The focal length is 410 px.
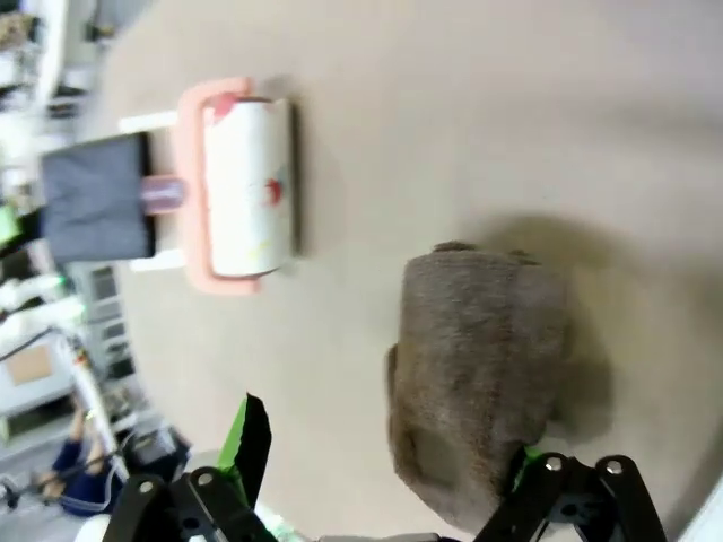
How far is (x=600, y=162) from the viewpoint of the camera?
0.482ft

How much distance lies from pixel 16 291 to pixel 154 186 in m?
2.550

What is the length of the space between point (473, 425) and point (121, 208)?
0.787ft

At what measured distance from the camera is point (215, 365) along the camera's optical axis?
1.386 feet

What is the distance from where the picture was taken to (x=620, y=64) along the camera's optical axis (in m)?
0.128

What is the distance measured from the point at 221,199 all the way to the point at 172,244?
0.201ft

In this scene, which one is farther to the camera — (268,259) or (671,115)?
(268,259)

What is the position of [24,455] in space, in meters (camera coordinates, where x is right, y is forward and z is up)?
(-3.477, 2.920, -1.793)

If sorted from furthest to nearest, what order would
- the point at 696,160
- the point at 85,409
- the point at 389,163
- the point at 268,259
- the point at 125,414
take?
the point at 85,409
the point at 125,414
the point at 268,259
the point at 389,163
the point at 696,160

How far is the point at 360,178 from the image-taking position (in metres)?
0.234

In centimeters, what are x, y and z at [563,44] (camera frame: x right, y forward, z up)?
(8.6, 14.1, 10.1)

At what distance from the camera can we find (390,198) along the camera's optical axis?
0.224 metres

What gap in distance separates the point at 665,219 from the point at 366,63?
0.564 ft

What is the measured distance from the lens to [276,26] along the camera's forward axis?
0.247 meters

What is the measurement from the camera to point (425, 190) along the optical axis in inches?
8.18

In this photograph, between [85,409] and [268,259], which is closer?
[268,259]

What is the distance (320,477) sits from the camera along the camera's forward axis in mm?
344

